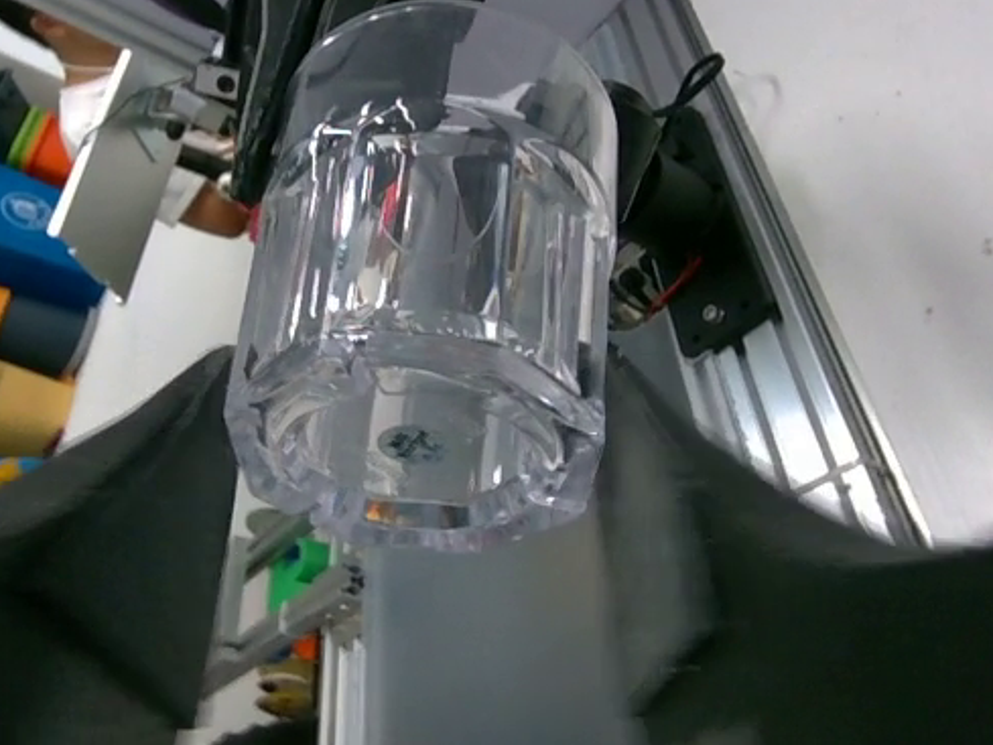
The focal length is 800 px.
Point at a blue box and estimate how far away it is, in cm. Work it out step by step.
Location: (1, 244)
Opposite edges: (17, 293), (53, 187)
Size in pixels = sqrt((53 - 17)^2 + (293 - 187)^2) = 112 px
Real size ≈ 40.2 cm
Distance = focal length * real size / size in pixels = 800 * 40.2 / 112 = 287.1 cm
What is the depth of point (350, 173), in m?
0.140
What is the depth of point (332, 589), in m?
0.790
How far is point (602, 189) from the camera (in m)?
0.156
